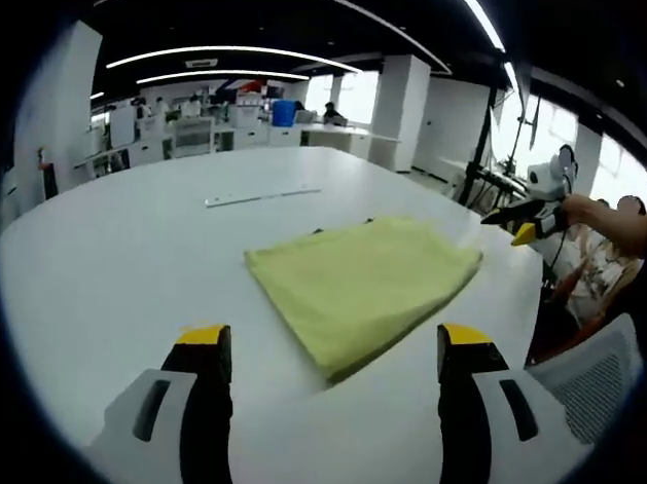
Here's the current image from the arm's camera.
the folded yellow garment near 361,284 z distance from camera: 280 mm
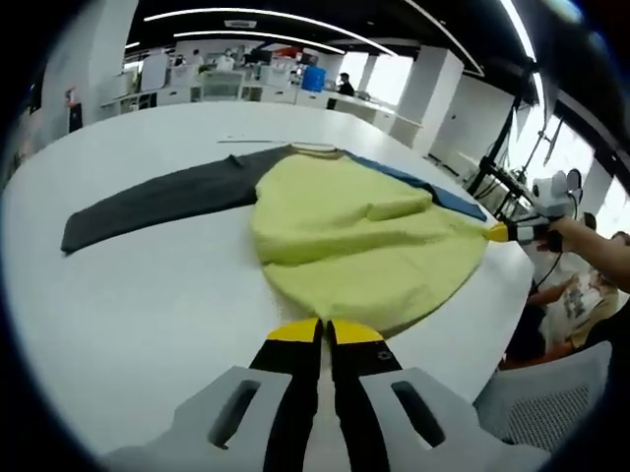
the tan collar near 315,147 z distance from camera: 458 mm
